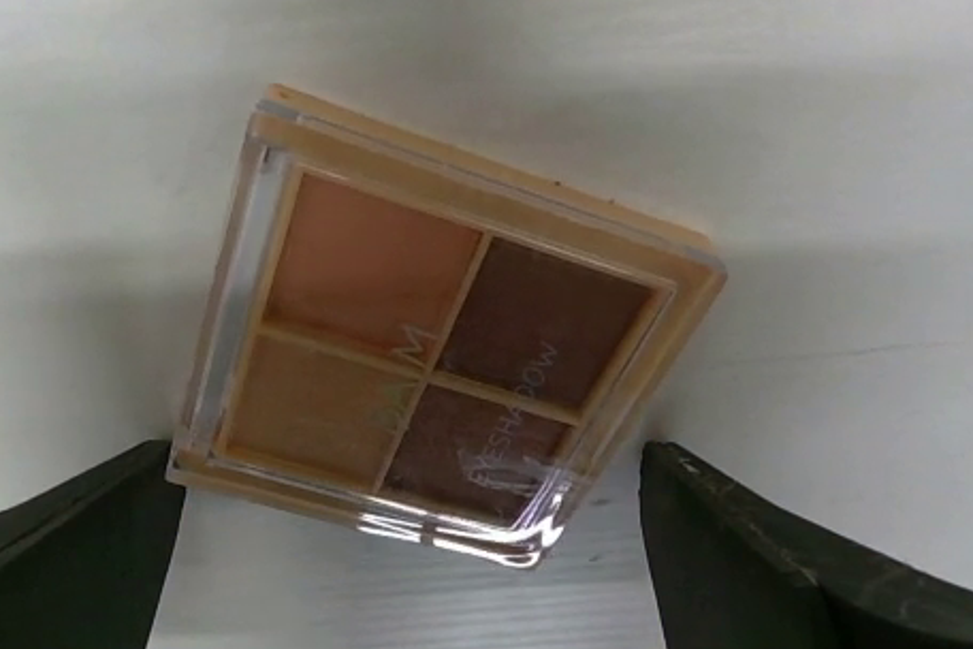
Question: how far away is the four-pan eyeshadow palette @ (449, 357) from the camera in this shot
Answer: Approx. 12.5 centimeters

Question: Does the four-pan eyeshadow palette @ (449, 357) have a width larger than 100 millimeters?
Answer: No

